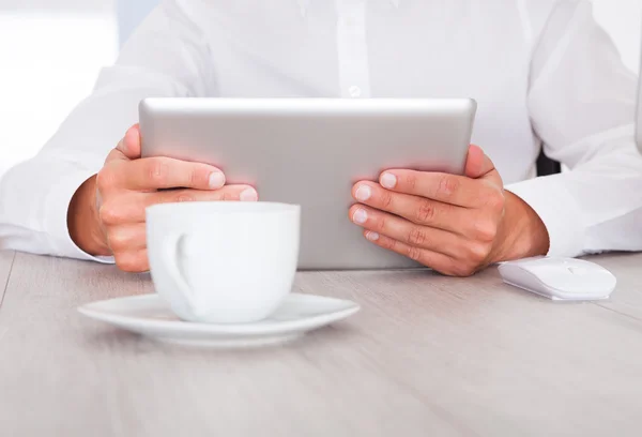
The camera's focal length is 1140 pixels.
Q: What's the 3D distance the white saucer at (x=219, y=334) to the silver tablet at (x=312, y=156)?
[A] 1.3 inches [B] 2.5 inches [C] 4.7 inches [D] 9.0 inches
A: D
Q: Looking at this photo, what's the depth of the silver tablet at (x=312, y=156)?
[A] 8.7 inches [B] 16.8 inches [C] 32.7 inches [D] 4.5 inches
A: C
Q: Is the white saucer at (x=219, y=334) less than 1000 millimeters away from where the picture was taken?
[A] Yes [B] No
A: A
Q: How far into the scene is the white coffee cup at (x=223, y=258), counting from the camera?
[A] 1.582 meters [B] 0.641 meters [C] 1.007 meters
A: B
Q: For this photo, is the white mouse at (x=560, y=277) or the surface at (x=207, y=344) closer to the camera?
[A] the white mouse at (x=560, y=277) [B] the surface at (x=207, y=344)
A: B
